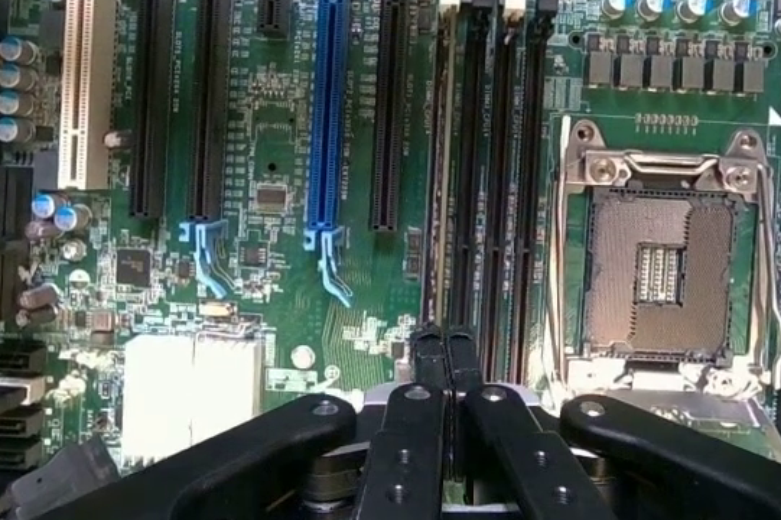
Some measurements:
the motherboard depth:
8 inches
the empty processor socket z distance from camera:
8 inches
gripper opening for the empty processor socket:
2 inches
